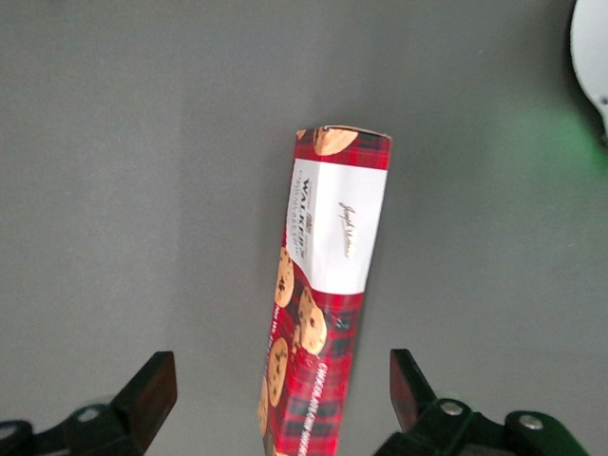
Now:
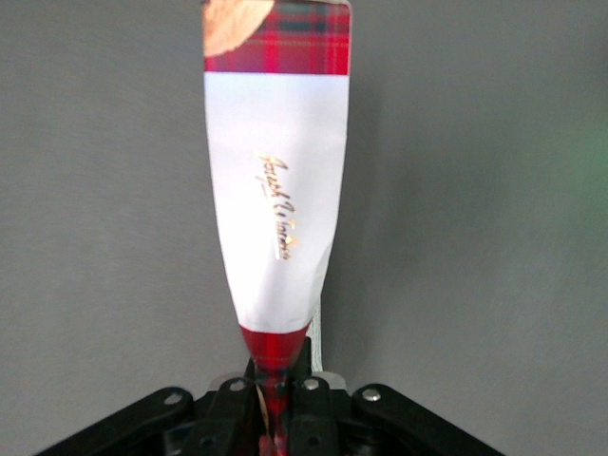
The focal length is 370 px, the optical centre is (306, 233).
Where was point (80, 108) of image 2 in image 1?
[120, 167]
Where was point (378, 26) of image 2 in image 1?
[324, 78]
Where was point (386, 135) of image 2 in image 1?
hidden
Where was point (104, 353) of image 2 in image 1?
[157, 340]
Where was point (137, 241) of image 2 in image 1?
[171, 256]
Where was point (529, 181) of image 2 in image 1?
[455, 174]
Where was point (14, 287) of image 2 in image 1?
[89, 299]
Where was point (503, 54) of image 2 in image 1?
[421, 84]
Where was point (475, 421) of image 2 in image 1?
[441, 359]
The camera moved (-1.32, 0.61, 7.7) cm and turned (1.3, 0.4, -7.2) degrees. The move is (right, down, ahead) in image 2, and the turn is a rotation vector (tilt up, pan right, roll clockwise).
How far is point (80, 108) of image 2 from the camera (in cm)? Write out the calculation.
Same point in image 1: (120, 167)
Lens distortion: small
Without the rotation = (120, 167) rotated by (-1.3, -0.4, 7.2) degrees = (127, 153)
Parallax in x = 127 - 80 = 47 px
Pixels from centre = 127 - 306 = -179 px
Depth = (focal length * move right - pixels from centre * move ahead) / parallax = (370 * (-1.32) - (-179) * 7.7) / 47 = (-488.4 - (-1378.3)) / 47 = 889.9 / 47 = 18.9 cm
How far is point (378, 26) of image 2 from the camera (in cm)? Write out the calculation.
Same point in image 1: (324, 78)
Lens distortion: small
Without the rotation = (324, 78) rotated by (-1.3, -0.4, 7.2) degrees = (340, 91)
Parallax in y = 91 - 26 = 65 px
Pixels from centre = 91 - 233 = -142 px
Depth = (focal length * move down - pixels from centre * move ahead) / parallax = (370 * 0.61 - (-142) * 7.7) / 65 = (225.7 - (-1093.4)) / 65 = 1319.1 / 65 = 20.3 cm
